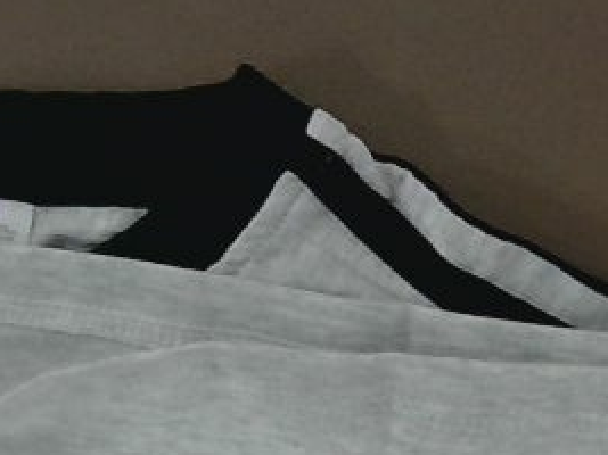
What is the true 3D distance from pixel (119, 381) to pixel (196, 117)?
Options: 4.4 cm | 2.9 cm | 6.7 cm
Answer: 6.7 cm
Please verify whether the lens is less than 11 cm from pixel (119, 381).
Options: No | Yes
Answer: No
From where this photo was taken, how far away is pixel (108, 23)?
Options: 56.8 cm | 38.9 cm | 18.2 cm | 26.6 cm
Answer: 26.6 cm
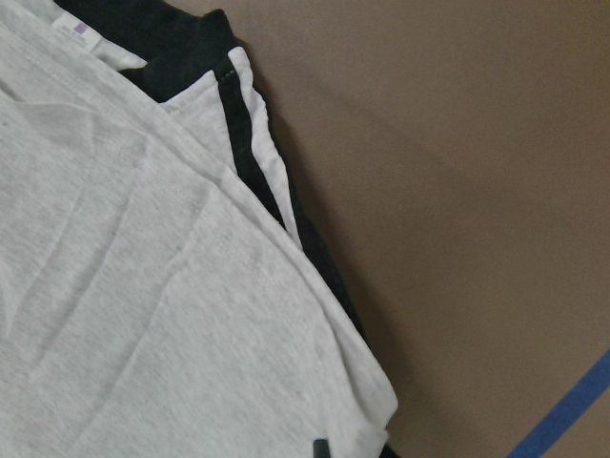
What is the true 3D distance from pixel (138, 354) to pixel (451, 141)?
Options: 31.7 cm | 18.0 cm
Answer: 18.0 cm
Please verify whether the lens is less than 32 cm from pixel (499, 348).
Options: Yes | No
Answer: Yes
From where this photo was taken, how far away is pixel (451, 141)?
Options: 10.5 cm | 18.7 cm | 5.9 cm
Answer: 18.7 cm
